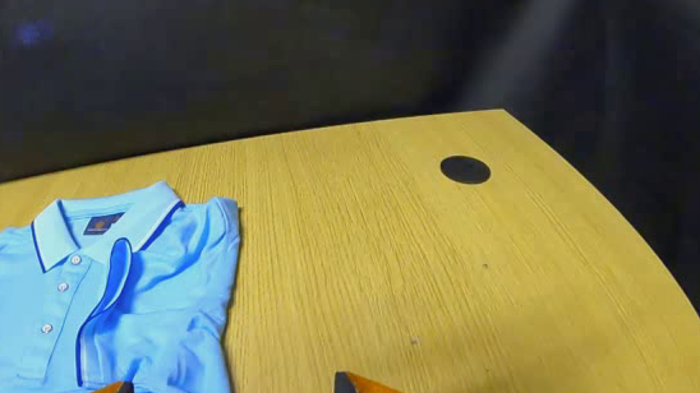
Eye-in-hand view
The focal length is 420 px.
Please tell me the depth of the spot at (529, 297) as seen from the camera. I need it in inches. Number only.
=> 11.3
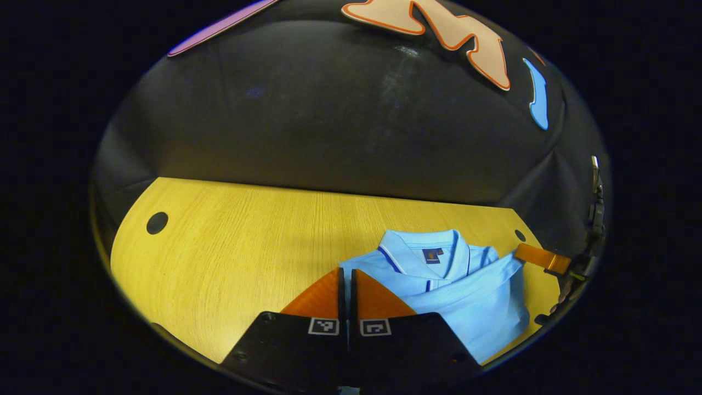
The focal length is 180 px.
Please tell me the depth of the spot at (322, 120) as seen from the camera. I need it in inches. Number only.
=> 7.7
